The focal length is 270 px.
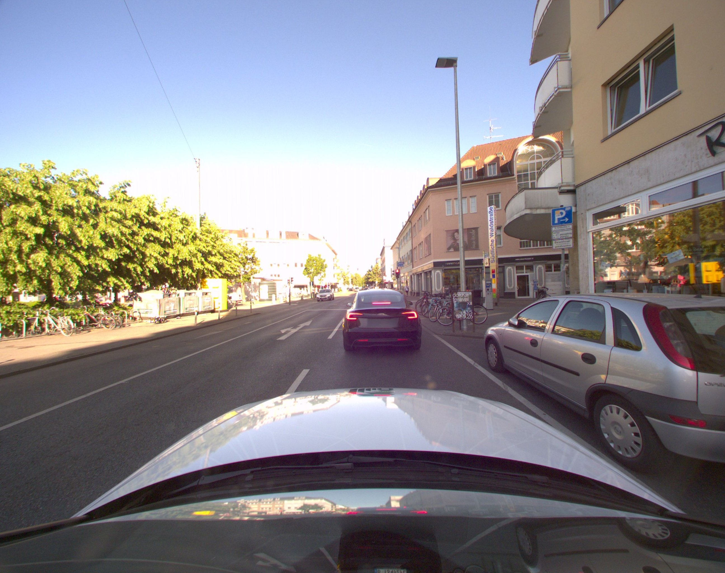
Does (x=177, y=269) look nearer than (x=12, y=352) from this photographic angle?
No

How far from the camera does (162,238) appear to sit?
588 inches

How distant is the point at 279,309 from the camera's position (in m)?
23.5

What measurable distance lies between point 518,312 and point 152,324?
52.6 ft

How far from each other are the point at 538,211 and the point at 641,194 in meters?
2.44

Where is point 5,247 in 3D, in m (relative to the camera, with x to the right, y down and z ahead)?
(-12.15, -1.24, 9.09)

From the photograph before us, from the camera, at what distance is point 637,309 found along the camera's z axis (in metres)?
2.36

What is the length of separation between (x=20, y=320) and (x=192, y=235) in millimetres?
9186

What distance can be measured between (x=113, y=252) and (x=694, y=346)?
56.0 feet

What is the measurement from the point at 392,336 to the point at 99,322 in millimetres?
13592

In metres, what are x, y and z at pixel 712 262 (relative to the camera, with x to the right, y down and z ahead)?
(6.86, -0.45, 5.39)

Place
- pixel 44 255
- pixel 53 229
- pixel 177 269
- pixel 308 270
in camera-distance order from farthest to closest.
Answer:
pixel 308 270 > pixel 177 269 > pixel 53 229 > pixel 44 255

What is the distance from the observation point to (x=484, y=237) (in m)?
25.7

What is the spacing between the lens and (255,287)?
139ft

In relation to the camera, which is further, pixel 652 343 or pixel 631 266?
pixel 631 266

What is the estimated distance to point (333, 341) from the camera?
7.78m

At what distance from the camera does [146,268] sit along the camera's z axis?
1468cm

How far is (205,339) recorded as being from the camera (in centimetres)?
916

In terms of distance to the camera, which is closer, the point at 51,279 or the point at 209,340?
the point at 209,340

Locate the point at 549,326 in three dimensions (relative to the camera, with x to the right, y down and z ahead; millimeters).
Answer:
(2228, 502, 3328)

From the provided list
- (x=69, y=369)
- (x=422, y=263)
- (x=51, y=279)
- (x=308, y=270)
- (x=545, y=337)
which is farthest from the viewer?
(x=308, y=270)

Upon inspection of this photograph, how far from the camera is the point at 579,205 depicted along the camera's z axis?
8455mm

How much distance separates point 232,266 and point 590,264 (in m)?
22.1
